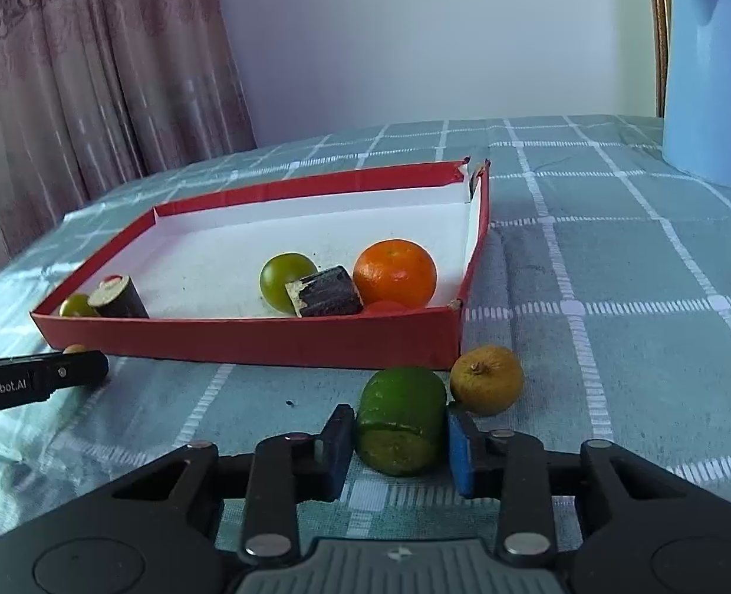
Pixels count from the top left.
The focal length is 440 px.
pixel column 714, row 217 depth	26 centimetres
distance to pixel column 603, row 71 minus distance to pixel column 49, row 426	62 centimetres
the green cucumber chunk at pixel column 402, row 419 depth estimate	13 centimetres
Euclidean distance the green cucumber chunk at pixel column 402, row 419 to pixel column 228, row 435	10 centimetres
camera range to pixel column 716, row 200	28 centimetres
camera range to pixel column 419, row 524	13 centimetres
pixel column 228, row 435 z-depth	19 centimetres
true distance pixel column 714, row 217 to pixel column 49, row 426	49 centimetres
